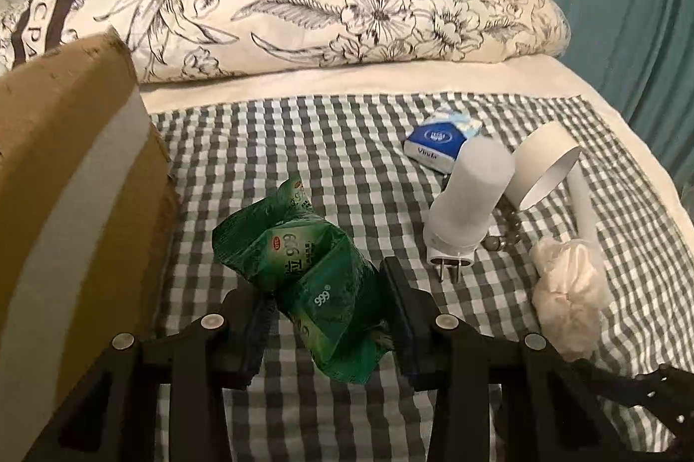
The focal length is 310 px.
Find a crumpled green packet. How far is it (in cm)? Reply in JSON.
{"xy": [310, 274], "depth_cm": 8.7}
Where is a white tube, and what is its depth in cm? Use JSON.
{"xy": [582, 204], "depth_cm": 22.5}
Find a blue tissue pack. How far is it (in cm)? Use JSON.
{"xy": [439, 140], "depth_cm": 26.1}
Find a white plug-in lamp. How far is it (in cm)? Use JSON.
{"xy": [469, 204], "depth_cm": 15.8}
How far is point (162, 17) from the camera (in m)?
0.297
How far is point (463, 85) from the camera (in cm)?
37.6
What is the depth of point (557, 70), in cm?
44.6
